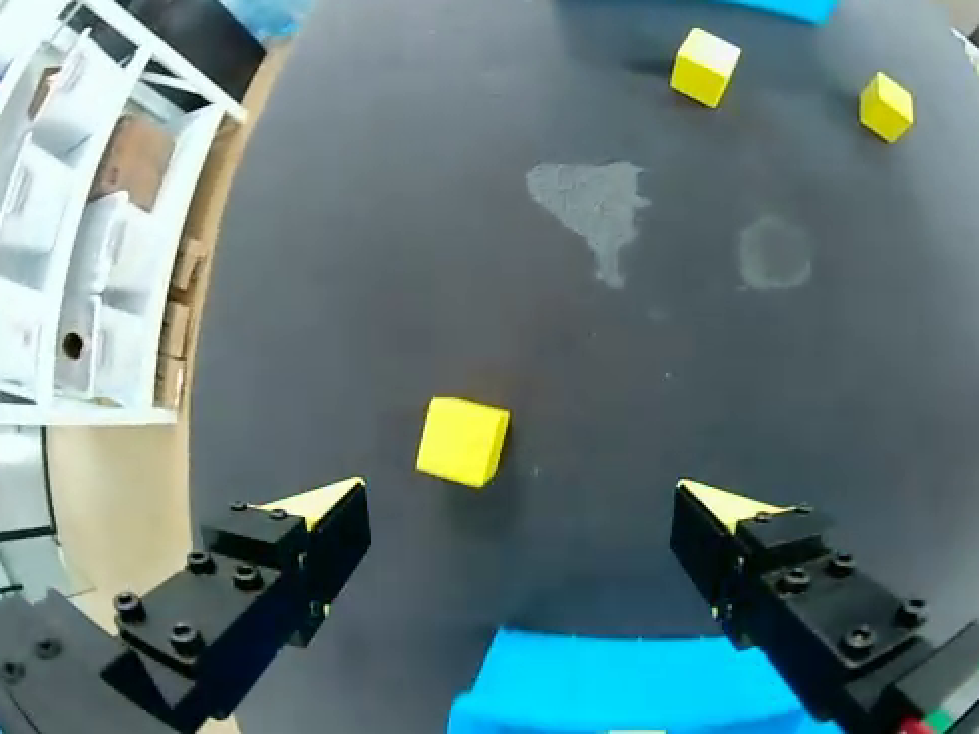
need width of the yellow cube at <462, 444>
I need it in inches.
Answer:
1.3 in.
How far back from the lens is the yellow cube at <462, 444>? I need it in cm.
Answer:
16.9 cm.
